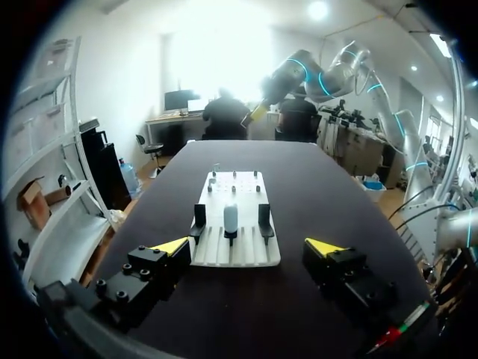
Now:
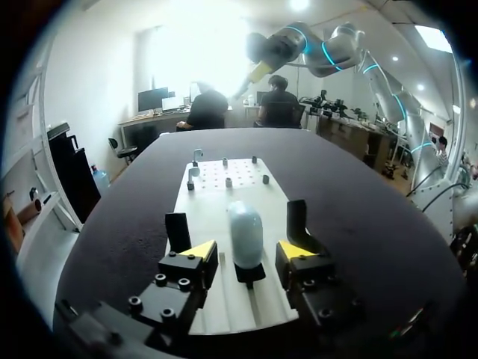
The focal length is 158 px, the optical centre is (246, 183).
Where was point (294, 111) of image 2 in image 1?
[313, 120]
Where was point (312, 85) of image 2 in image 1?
hidden
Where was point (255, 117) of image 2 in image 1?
[275, 124]
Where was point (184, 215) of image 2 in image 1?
[204, 205]
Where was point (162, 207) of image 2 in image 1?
[190, 201]
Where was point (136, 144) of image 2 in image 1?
[162, 142]
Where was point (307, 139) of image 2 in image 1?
[310, 154]
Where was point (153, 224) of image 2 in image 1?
[184, 210]
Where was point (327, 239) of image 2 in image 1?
[285, 230]
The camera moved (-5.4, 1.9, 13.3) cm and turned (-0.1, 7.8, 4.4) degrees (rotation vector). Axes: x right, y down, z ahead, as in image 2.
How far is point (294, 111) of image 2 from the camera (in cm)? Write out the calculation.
In image 1: (313, 120)
Lens distortion: too large to triangulate
Depth ~ 152.1 cm
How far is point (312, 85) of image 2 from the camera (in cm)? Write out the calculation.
In image 1: hidden, so can't triangulate
Depth ~ 238.1 cm
